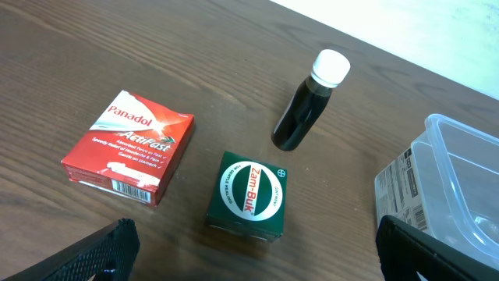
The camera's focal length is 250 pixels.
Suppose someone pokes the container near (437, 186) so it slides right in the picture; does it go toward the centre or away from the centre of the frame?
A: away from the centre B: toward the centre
A
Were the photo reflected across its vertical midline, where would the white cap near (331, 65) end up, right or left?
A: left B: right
A
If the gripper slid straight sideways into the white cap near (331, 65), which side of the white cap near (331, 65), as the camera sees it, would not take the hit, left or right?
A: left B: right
B
